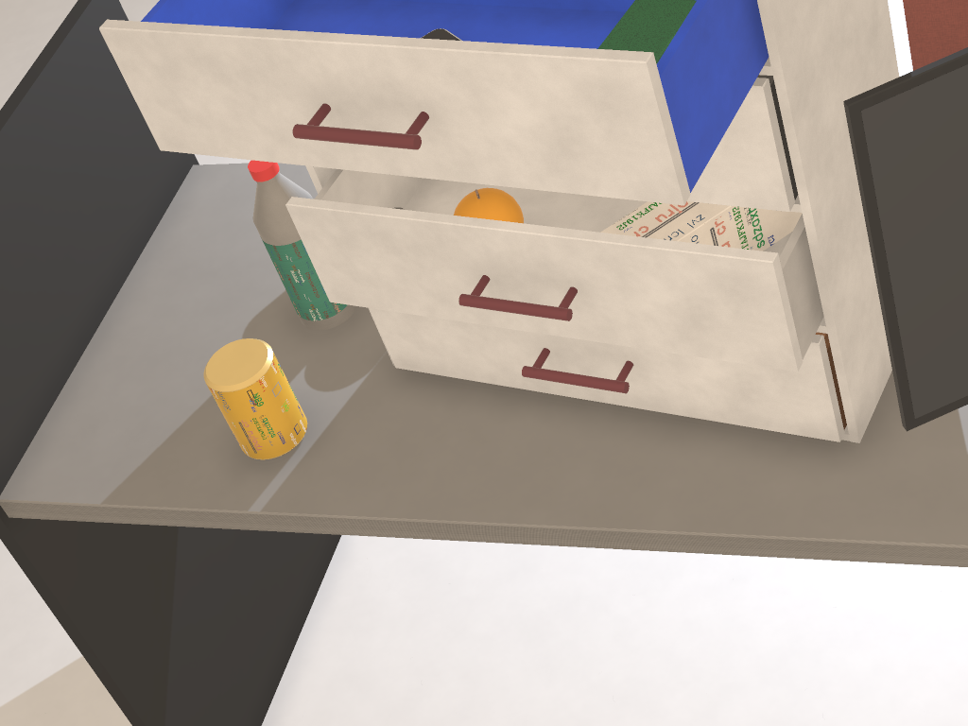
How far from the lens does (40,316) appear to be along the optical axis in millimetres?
2033

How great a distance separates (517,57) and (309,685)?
1.421 metres

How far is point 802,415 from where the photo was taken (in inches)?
66.08

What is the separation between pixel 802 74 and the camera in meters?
1.441

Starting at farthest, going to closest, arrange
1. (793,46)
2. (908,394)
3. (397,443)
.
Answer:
1. (397,443)
2. (908,394)
3. (793,46)

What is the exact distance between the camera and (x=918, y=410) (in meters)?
1.575

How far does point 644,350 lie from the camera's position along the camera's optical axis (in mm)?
1714

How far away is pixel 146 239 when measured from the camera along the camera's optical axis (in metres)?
2.224

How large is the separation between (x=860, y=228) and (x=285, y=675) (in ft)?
4.067

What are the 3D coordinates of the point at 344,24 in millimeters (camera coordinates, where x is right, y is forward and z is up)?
(-123, 1620, 298)

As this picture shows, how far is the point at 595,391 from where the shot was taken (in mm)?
1796

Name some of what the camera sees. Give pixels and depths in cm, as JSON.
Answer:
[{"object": "can", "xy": [255, 398], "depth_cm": 183.3}]

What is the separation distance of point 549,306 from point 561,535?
24.3 cm

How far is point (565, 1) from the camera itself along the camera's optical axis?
60.34 inches

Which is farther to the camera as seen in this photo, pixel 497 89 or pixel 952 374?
pixel 952 374

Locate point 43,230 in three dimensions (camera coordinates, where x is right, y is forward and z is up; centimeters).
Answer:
(-48.7, 203.6, 14.7)

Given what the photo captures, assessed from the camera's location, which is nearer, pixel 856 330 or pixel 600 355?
pixel 856 330

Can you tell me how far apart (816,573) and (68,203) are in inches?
41.96
